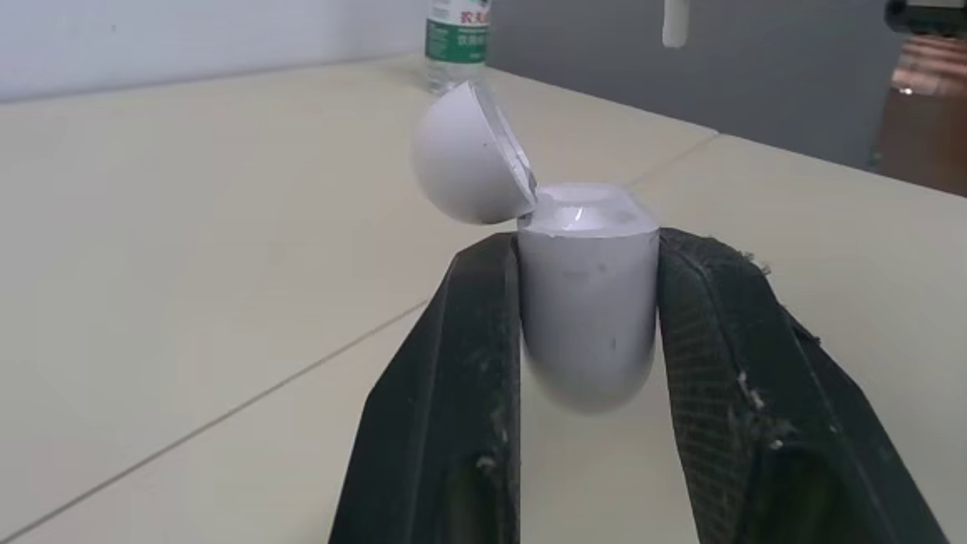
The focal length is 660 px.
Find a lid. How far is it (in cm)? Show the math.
Pixel: (470, 161)
Endpoints: (439, 101), (498, 221)
Apparent span = sqrt((498 - 439)**2 + (221 - 101)**2) = 134 px
Real span ~ 1.9 cm
Depth = focal length * real span / apparent span = 660 * 1.9 / 134 = 9.4 cm
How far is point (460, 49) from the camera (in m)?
0.646
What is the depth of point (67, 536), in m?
0.184
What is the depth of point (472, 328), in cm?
7.0
